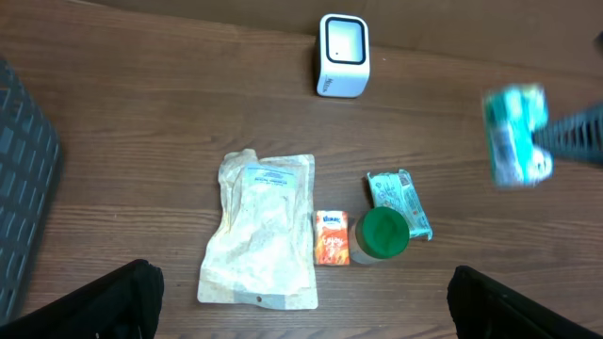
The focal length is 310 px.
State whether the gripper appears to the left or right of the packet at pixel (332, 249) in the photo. left
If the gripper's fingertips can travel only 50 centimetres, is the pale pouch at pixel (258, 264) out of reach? No.
